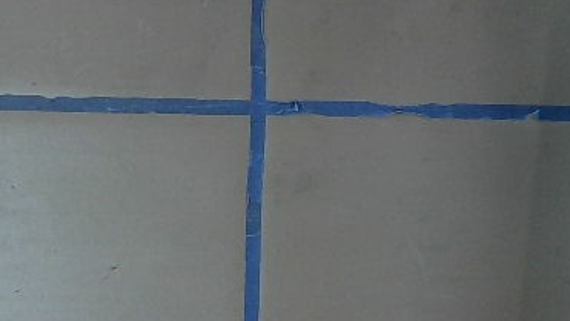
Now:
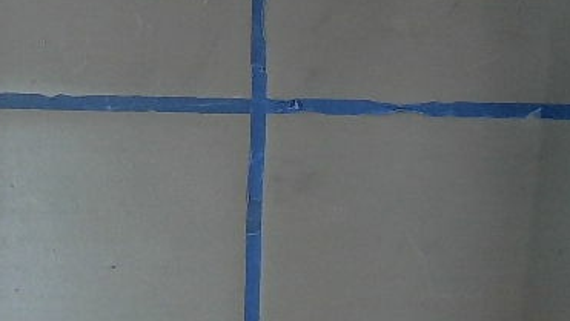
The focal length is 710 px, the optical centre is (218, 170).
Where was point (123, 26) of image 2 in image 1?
[123, 28]
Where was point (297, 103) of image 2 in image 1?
[296, 105]
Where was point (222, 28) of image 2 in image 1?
[221, 30]
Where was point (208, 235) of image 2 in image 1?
[207, 236]
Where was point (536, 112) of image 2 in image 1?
[535, 114]
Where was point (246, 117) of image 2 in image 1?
[246, 119]
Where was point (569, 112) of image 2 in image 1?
[567, 114]
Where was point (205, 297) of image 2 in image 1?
[204, 298]
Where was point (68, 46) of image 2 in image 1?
[68, 48]
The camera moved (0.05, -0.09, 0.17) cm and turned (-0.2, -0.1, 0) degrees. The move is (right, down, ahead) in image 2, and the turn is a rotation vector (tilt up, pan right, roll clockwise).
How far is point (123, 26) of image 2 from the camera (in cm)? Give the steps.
In image 1: (123, 28)
Lens distortion: small
With the camera's turn undone = (123, 28) rotated by (0.2, 0.1, 0) degrees = (124, 25)
Shift in x = 124 - 123 = 1 px, too small to triangulate
Estimated depth ~ 45.9 cm
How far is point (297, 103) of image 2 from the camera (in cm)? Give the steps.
In image 1: (296, 105)
Lens distortion: small
With the camera's turn undone = (296, 105) rotated by (0.2, 0.1, 0) degrees = (297, 102)
Shift in y = 102 - 103 = -1 px, too small to triangulate
Estimated depth ~ 46.0 cm
